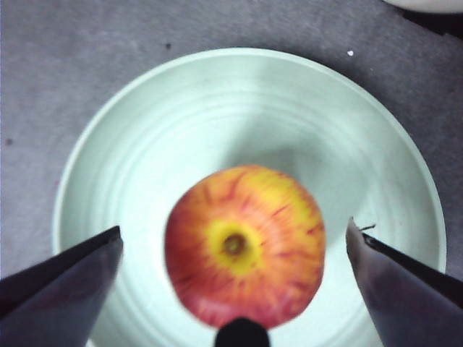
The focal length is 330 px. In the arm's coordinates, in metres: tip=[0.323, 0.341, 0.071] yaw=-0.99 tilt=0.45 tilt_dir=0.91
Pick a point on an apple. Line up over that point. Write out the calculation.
Apple: at (245, 246)
Going straight down, the gripper lands at: (236, 235)
Error right in the image ≈ 0.004 m
Error up in the image ≈ -0.003 m
Image right, in the arm's axes = (cos(yaw), sin(yaw)) = (cos(-0.99), sin(-0.99)) = (0.549, -0.836)
Image up, in the arm's axes = (-sin(yaw), cos(yaw)) = (0.836, 0.549)
Move = error right × image right + error up × image up = 0.004 × (0.549, -0.836) + (-0.003) × (0.836, 0.549) = (0.000, -0.005) m
New position = tip + move = (0.323, 0.341) + (0.000, -0.005) = (0.323, 0.336) m
Length of the move = √(0.000² + (-0.005)²) = 0.005 m
Lined up already (within 0.02 m)? 0.005 < 0.02, so yes
